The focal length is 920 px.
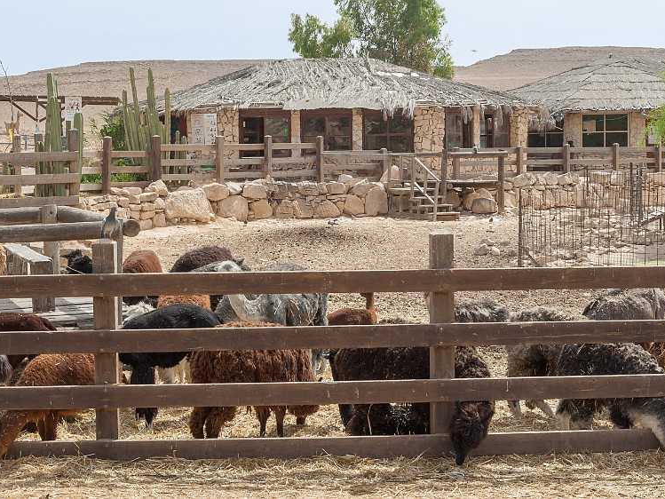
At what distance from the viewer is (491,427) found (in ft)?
21.5

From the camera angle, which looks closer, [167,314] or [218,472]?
[218,472]

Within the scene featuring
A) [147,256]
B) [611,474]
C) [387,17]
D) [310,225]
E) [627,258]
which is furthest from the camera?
[387,17]

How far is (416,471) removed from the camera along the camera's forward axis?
16.9ft

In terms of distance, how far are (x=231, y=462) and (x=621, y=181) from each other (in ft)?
77.1

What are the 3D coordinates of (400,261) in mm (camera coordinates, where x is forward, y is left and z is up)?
(16802, -1246, -218)

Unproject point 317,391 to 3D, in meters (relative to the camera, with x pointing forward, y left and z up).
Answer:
(5.24, 0.09, -0.80)

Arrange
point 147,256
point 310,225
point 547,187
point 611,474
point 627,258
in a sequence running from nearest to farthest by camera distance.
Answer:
point 611,474
point 147,256
point 627,258
point 310,225
point 547,187

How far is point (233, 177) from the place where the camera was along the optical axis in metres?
25.0

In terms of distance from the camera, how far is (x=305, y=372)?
6361mm

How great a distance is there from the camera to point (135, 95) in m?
25.7

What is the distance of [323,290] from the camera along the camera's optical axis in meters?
5.29

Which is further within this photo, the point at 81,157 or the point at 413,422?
the point at 81,157

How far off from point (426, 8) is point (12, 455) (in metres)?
48.1

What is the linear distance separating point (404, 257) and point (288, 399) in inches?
478

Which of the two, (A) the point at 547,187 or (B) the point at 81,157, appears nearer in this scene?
(B) the point at 81,157

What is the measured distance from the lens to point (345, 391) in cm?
523

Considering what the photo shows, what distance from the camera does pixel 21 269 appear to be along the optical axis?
8958 mm

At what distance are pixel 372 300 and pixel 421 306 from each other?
110 inches

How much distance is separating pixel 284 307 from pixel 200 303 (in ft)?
2.49

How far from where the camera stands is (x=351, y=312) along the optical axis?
27.4 feet

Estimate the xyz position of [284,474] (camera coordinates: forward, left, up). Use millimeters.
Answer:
(5112, 265, -1246)

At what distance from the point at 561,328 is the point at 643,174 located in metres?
22.6
